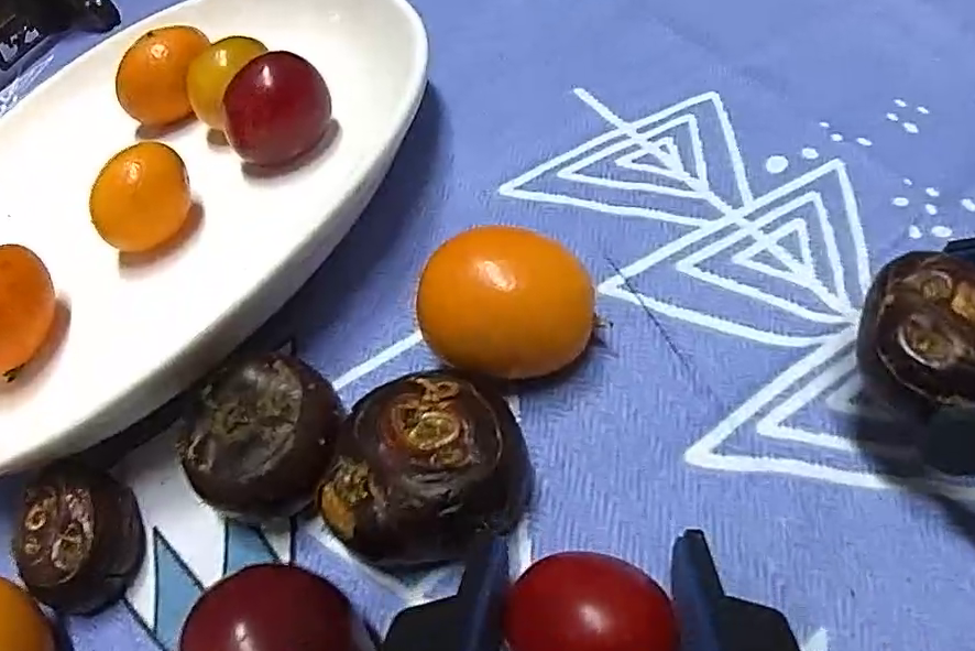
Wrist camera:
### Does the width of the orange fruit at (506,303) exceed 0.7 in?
Yes.

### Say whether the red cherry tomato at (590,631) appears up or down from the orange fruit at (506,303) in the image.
down

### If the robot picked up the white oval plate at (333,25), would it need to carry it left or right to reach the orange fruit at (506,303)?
right

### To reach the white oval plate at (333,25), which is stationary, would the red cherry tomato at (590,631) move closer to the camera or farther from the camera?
farther

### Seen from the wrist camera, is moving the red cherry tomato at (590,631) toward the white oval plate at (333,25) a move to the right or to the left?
left

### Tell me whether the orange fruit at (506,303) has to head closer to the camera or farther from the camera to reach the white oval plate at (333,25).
farther

